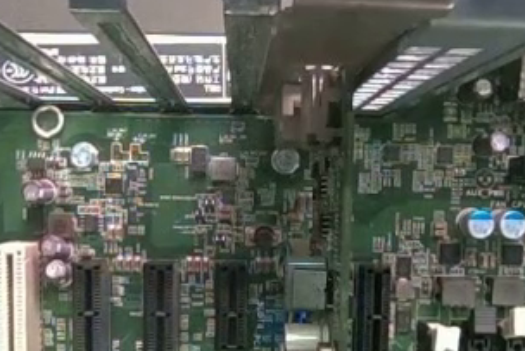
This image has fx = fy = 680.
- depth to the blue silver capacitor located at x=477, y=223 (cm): 19.3
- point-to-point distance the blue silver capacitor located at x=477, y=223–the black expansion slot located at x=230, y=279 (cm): 7.2
